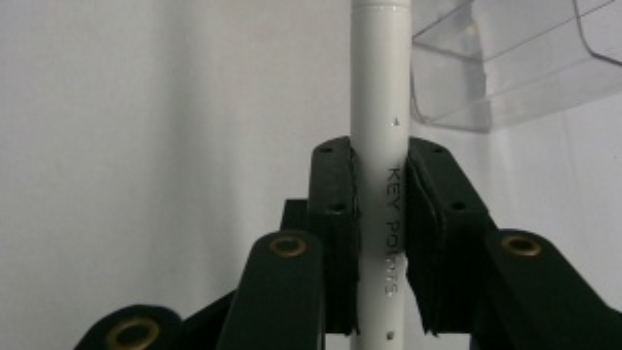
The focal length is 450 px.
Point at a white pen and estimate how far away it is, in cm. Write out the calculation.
Position in the image: (379, 23)
Edges: (353, 146), (406, 146)
Apparent span = 406 − 353 = 53 px
Real span ≈ 1.0 cm
Distance from the camera = focal length × real span ÷ apparent span = 450 × 1.0 ÷ 53 = 8.5 cm
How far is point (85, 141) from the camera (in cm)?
13.8
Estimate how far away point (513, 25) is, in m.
0.170
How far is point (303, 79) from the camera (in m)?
0.189
